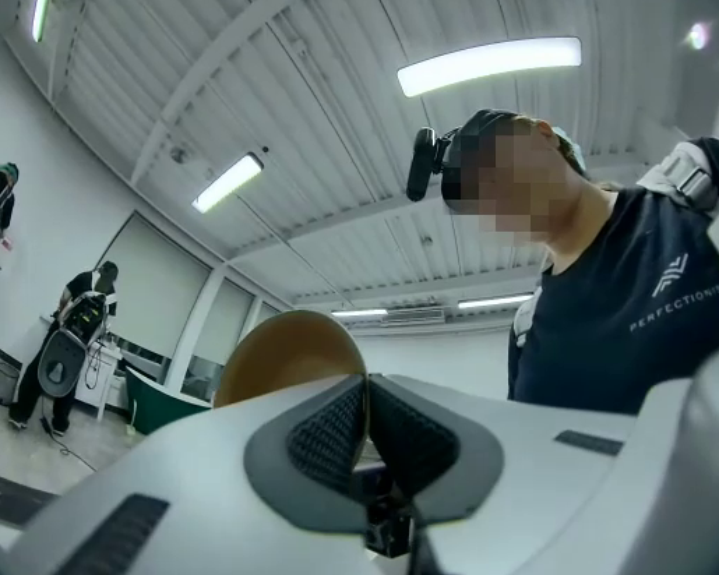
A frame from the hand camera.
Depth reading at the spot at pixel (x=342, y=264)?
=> about 3.3 metres
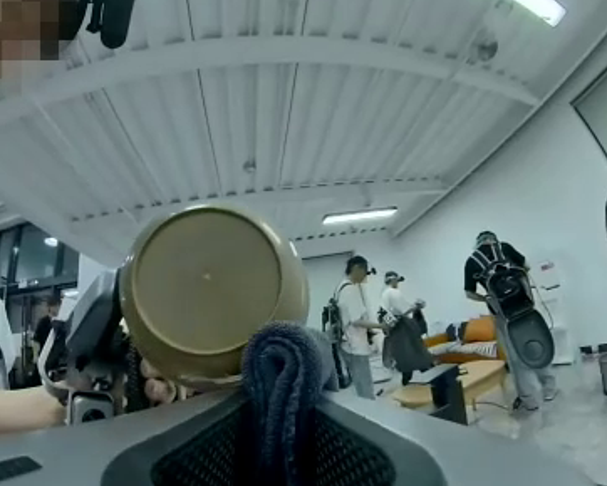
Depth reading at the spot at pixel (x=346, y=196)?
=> about 3.6 metres
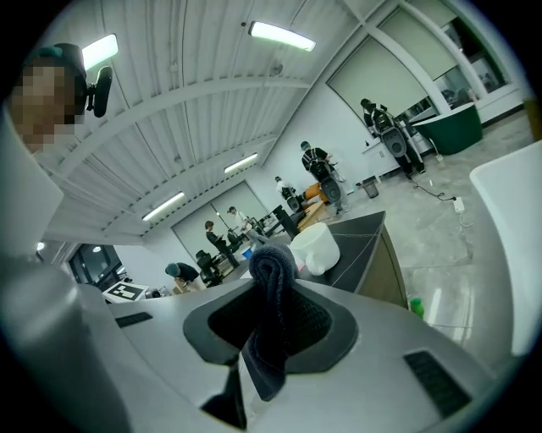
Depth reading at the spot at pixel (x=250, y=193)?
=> about 5.1 metres
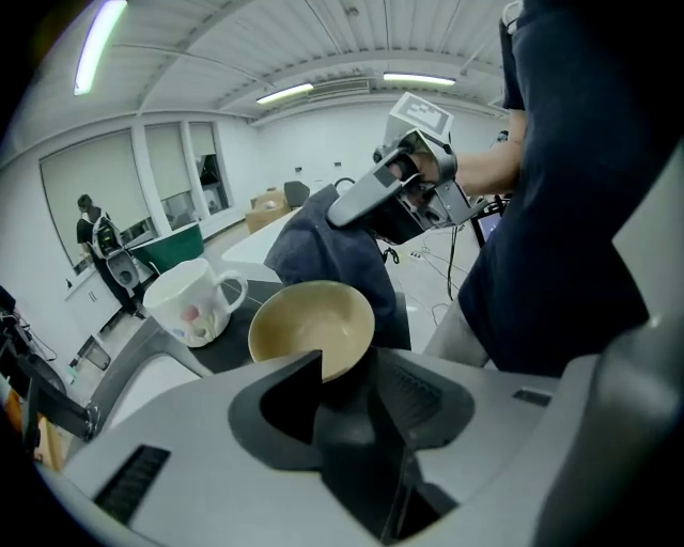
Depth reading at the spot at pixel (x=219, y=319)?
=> about 0.2 metres
